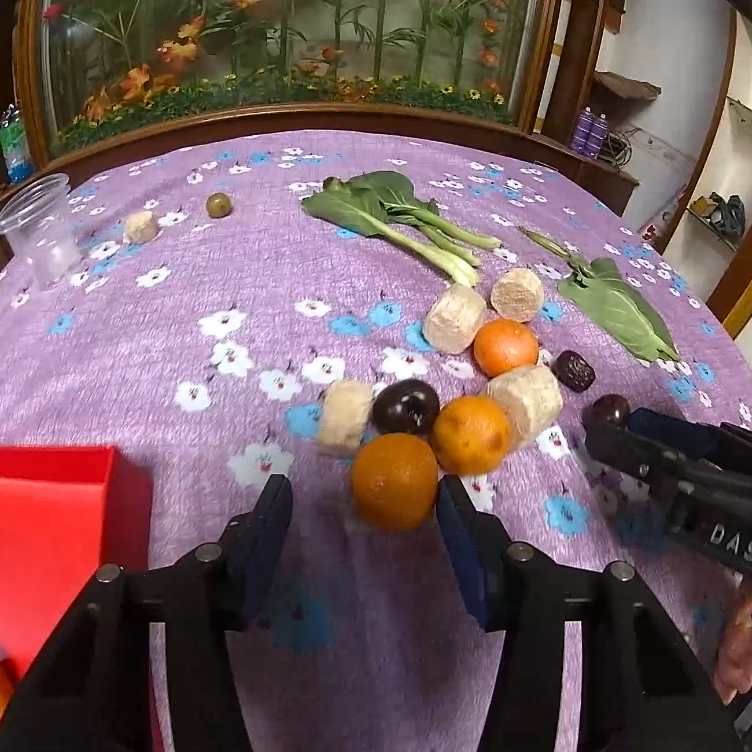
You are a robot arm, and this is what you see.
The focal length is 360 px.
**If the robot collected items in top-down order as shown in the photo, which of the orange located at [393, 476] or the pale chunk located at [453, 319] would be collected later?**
the orange

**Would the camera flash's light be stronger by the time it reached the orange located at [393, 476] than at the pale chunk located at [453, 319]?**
yes

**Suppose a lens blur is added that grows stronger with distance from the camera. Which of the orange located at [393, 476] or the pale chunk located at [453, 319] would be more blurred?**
the pale chunk

